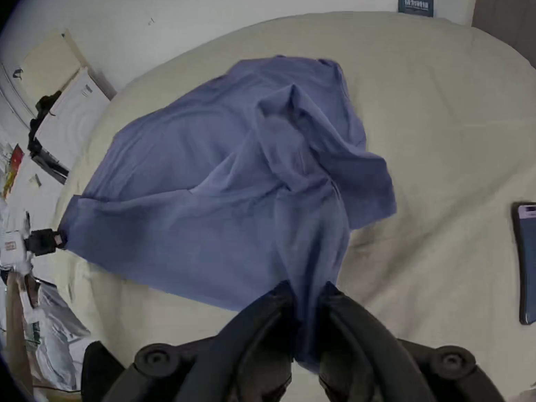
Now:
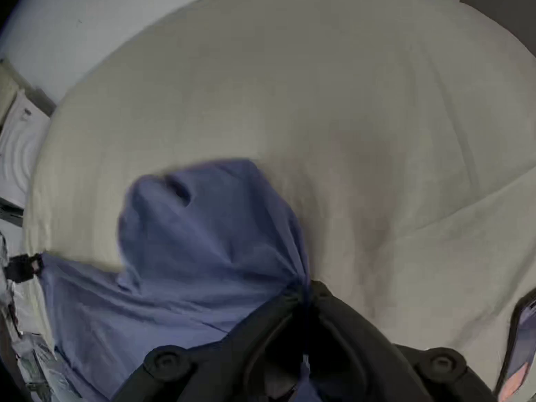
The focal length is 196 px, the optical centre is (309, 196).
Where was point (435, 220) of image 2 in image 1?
[423, 130]
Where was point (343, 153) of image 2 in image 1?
[367, 98]
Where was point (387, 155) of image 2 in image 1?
[392, 100]
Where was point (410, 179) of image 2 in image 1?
[406, 110]
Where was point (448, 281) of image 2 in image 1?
[437, 162]
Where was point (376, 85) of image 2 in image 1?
[388, 72]
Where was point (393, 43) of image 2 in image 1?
[402, 53]
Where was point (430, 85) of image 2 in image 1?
[422, 73]
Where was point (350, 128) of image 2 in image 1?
[371, 89]
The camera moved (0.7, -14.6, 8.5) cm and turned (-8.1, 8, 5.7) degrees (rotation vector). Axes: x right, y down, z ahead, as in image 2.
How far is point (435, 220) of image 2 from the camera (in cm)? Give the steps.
Same point in image 1: (423, 130)
Lens distortion: too large to triangulate
Estimated depth ≈ 13.0 cm
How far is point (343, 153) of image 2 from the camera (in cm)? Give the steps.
Same point in image 1: (367, 98)
Lens distortion: too large to triangulate
Estimated depth ≈ 14.9 cm
